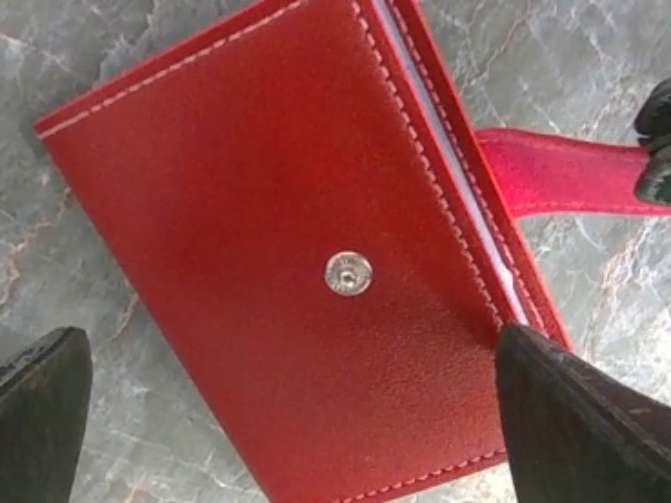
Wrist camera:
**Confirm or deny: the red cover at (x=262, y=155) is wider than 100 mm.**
No.

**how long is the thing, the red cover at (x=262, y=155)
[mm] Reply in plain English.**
Estimated 103 mm.

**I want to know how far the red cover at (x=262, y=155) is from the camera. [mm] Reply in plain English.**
It's 146 mm away.

